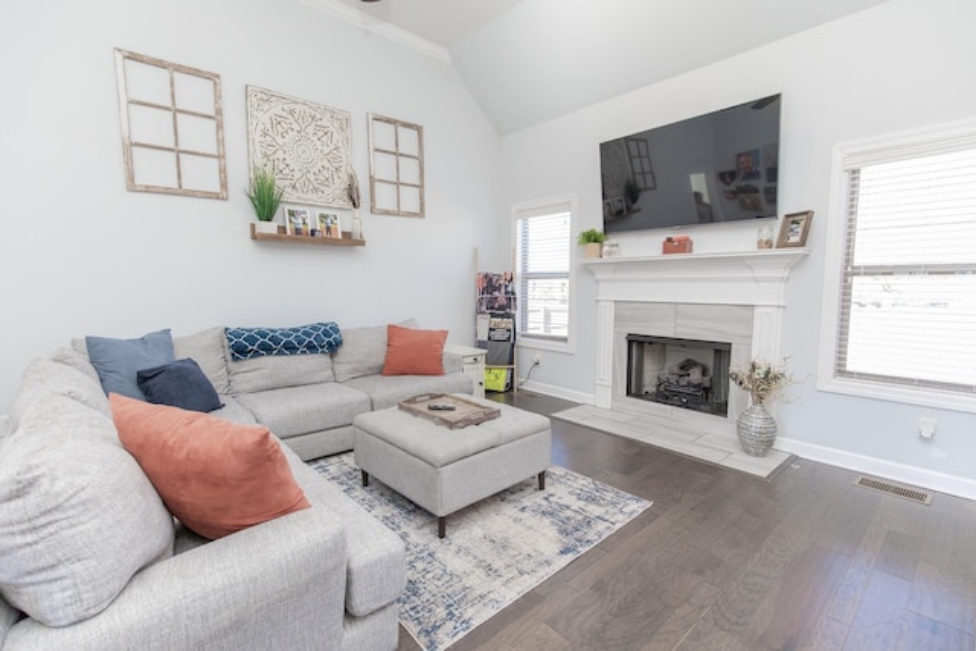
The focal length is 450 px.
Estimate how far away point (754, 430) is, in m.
3.09
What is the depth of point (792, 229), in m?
3.04
